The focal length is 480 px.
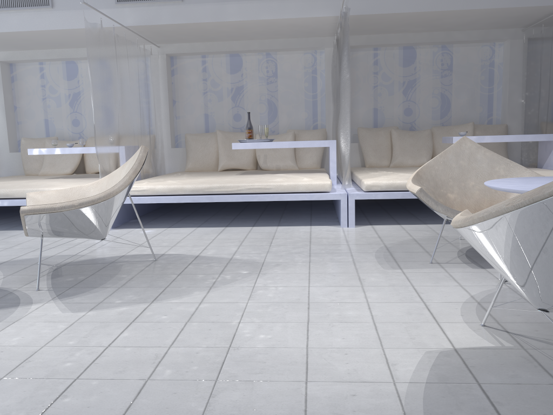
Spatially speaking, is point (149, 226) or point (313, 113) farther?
point (313, 113)

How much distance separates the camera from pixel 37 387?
5.06ft

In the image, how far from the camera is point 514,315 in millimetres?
2042

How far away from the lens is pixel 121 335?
195 centimetres

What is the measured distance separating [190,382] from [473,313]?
49.4 inches

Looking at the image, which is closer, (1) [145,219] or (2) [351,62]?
(1) [145,219]

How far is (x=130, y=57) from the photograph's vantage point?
201 inches

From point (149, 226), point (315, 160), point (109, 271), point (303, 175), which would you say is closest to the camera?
point (109, 271)

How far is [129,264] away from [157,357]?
1.46 m

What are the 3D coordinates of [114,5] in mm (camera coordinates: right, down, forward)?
(-1703, -2122, 5026)

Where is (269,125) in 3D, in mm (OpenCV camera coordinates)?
(-88, -1078, 6266)

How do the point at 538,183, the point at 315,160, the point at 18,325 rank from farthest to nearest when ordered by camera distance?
the point at 315,160 → the point at 538,183 → the point at 18,325

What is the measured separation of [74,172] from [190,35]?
2397 mm

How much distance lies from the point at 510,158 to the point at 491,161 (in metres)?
2.98

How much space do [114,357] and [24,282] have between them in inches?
52.3

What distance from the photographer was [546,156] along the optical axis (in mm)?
4918

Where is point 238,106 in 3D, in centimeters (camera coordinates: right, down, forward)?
(-50, -132, 626)

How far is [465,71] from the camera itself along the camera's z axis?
5987 mm

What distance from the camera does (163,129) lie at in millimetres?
6179

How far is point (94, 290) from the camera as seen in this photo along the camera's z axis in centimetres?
256

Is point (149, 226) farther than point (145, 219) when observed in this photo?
No

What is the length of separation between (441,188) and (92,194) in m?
2.38

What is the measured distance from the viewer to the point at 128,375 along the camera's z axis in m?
1.61
